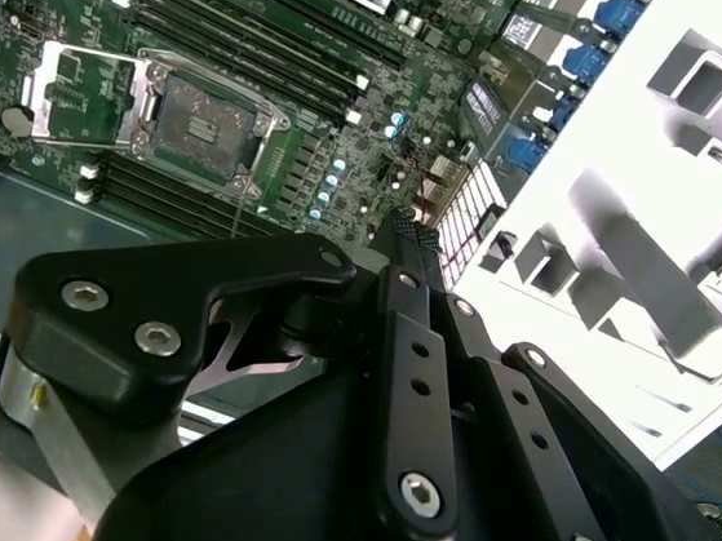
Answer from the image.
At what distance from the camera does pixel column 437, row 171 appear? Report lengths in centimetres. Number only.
33.7
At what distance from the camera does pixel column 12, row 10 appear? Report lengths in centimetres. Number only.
31.2
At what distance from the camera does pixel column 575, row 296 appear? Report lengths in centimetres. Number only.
41.7
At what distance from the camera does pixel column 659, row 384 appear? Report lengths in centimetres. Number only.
47.0
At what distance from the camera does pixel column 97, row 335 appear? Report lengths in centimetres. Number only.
6.9
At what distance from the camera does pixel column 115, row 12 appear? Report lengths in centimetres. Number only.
30.8
